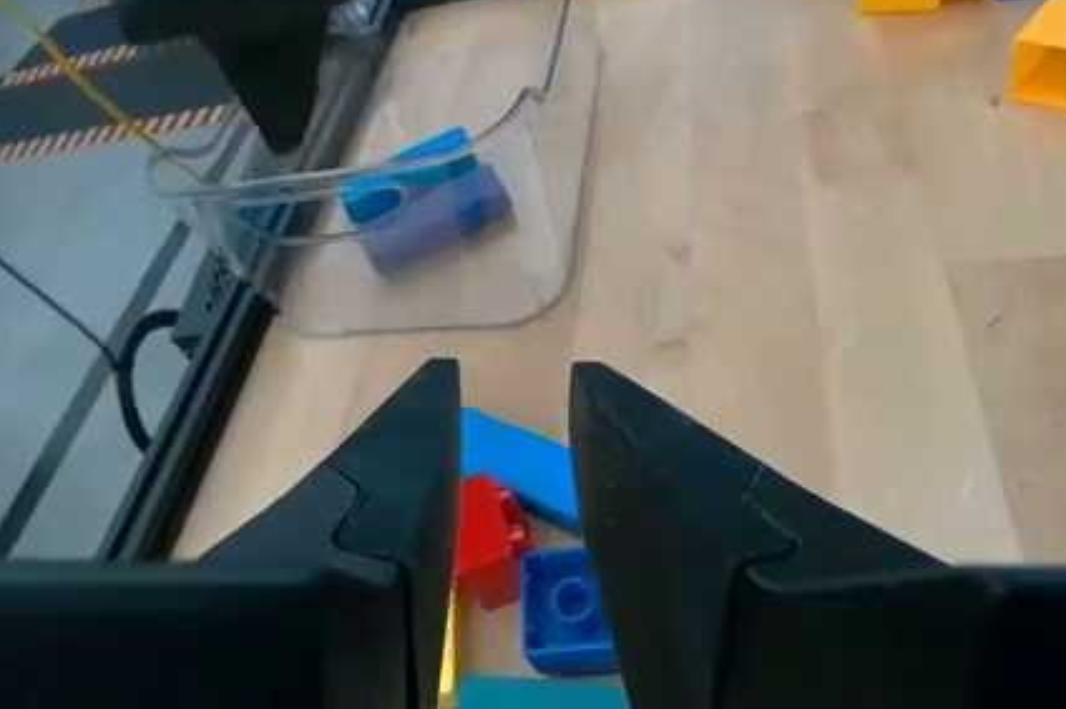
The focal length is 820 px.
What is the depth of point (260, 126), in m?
0.277
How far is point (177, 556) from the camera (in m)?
0.334
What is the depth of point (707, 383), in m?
0.307
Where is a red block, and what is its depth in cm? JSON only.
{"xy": [494, 534], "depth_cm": 26.5}
